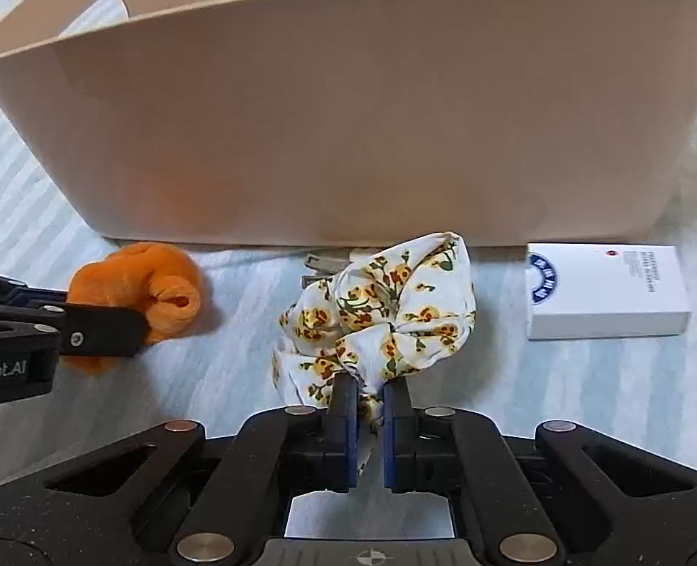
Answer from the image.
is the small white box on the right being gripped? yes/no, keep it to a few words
No, it's lying free
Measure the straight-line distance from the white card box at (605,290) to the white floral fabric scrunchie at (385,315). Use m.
My estimate is 0.09 m.
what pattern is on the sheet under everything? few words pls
pale blue and white stripes
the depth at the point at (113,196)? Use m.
I'd estimate 0.22 m.
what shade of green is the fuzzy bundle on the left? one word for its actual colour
Orange
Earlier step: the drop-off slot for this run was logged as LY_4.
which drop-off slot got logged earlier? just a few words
slot LY_4
